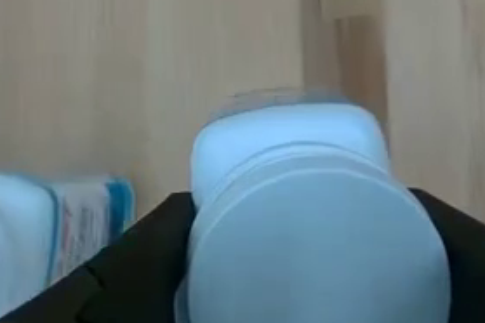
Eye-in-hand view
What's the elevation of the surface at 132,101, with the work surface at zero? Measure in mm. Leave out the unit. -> 0
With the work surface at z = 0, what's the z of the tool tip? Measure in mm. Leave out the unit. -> 93
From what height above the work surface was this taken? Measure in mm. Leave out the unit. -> 202
